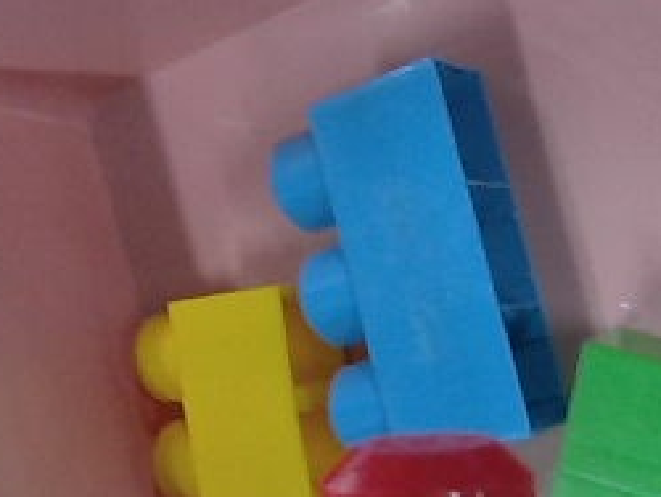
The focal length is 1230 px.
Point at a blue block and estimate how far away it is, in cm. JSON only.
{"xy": [427, 284], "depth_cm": 30.5}
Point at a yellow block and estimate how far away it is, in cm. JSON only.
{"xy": [249, 448], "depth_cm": 33.6}
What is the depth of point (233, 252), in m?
0.369
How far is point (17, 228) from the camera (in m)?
0.353
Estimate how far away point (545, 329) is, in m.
0.325
